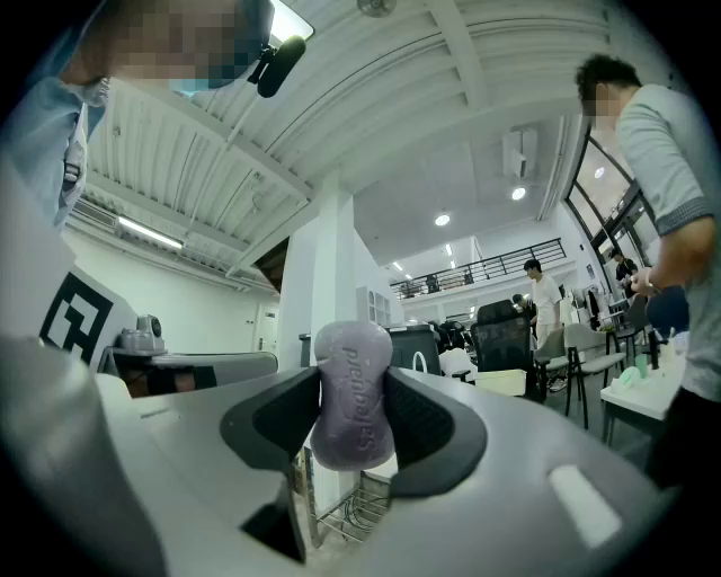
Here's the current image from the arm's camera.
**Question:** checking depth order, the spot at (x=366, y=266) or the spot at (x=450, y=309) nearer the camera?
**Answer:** The spot at (x=366, y=266)

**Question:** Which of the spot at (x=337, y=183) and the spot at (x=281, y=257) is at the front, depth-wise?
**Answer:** The spot at (x=337, y=183)

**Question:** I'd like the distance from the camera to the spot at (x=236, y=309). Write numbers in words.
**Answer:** Three hundred fifty-six centimetres

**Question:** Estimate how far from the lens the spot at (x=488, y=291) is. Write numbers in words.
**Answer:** Four hundred seventy-one centimetres

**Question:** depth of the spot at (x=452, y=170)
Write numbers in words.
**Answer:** Three hundred seventy-six centimetres

